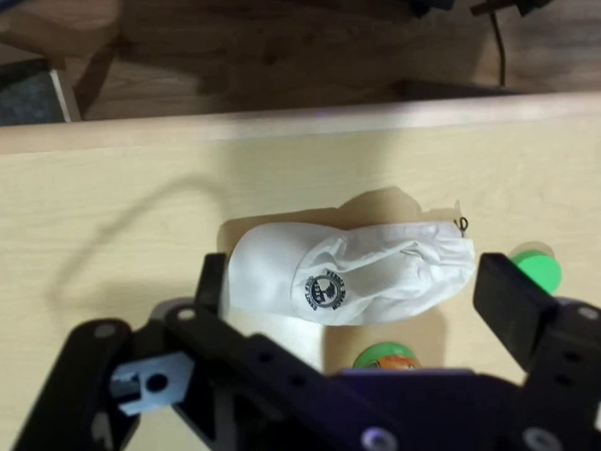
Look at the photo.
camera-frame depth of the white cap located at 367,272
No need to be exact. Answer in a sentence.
The white cap located at 367,272 lies at roughly 52 cm from the camera.
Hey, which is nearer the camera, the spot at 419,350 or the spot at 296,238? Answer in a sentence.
From the camera's viewpoint, the closer of the spot at 419,350 and the spot at 296,238 is the spot at 296,238.
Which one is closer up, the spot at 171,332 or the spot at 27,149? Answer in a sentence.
Between the spot at 27,149 and the spot at 171,332, the nearer to the camera turns out to be the spot at 171,332.
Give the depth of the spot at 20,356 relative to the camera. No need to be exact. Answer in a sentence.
From where the picture was taken, the spot at 20,356 is about 56 cm away.
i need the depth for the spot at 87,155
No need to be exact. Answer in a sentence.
The spot at 87,155 lies at roughly 48 cm from the camera.
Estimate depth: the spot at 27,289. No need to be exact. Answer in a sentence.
Along the camera's viewing axis, the spot at 27,289 is 53 cm out.
